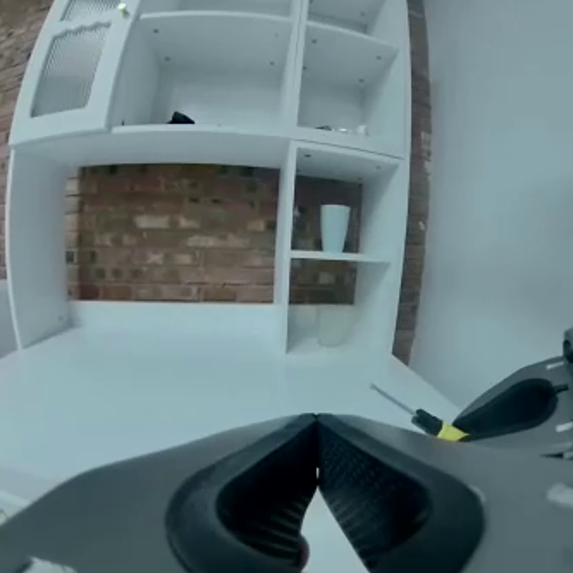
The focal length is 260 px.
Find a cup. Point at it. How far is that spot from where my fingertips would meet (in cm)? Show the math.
Where the fingertips would meet: pixel (340, 411), depth ≈ 11.0 cm
Cup: pixel (336, 224), depth ≈ 67.7 cm
Ahead = object depth − fingertip depth = 67.7 − 11.0 = 56.7 cm
Right of the fingertips ≈ 2.9 cm
Down from the fingertips ≈ -23.4 cm
Straight-line distance = √(ahead² + right² + down²) = √(56.7² + 2.9² + (-23.4)²) = 61.4 cm
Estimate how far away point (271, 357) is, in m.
0.614
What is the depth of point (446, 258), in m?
0.924
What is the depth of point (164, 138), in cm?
49.2
